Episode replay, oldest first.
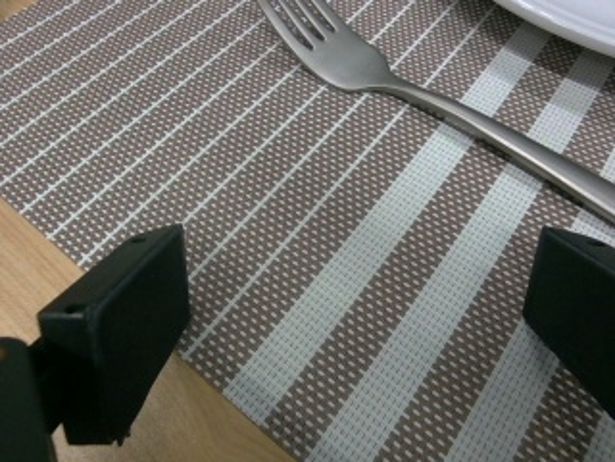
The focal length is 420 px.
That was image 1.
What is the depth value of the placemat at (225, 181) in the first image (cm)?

11.9

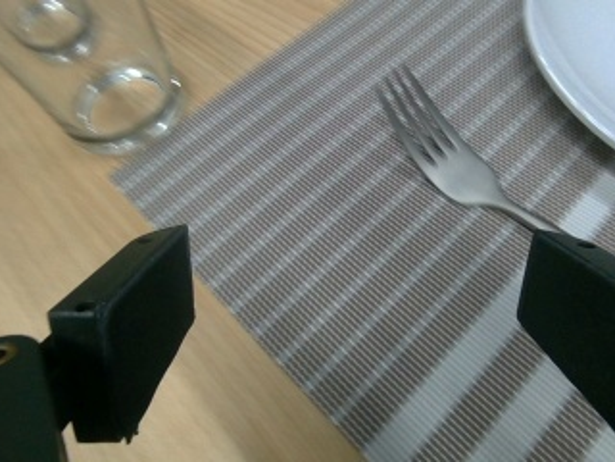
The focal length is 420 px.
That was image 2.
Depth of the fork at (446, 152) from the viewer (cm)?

16.9

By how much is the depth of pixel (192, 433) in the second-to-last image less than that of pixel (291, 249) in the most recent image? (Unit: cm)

7.0

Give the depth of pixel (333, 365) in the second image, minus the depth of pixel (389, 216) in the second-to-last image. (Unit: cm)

2.6

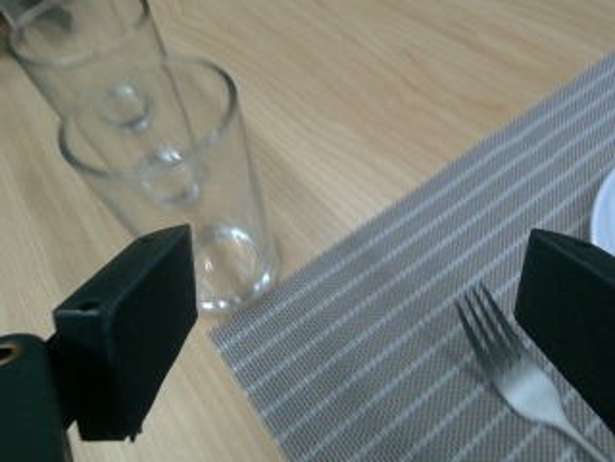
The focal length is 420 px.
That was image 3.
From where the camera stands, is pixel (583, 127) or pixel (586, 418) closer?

pixel (586, 418)

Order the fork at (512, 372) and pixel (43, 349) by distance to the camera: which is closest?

pixel (43, 349)

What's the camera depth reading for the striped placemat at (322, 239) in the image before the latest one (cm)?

16.0

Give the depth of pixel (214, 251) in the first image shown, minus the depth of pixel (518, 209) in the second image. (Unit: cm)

-4.5

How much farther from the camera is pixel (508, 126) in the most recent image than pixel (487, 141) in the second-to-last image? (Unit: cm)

10.3

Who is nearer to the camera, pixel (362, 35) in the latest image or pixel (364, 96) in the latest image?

pixel (364, 96) in the latest image

